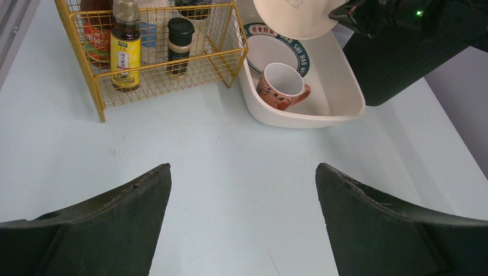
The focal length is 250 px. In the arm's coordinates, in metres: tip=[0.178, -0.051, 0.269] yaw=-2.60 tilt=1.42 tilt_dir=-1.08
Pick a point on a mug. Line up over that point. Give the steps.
Mug: pixel (280, 75)
Where the gripper would land: (190, 239)
Offset right in the image ~ 0.130 m
Offset up in the image ~ 0.290 m
Image right, in the arm's axes = (cos(yaw), sin(yaw)) = (cos(-2.60), sin(-2.60)) = (-0.857, -0.516)
Image up, in the arm's axes = (-sin(yaw), cos(yaw)) = (0.516, -0.857)
Move = offset right * image right + offset up * image up = 0.130 * (-0.857, -0.516) + 0.290 * (0.516, -0.857) = (0.038, -0.316) m
New position = tip + move = (0.178, -0.051) + (0.038, -0.316) = (0.216, -0.367) m
Length of the move = sqrt(0.038**2 + (-0.316)**2) = 0.318 m
Lined up already (within 0.02 m)? 0.318 >= 0.02, so no
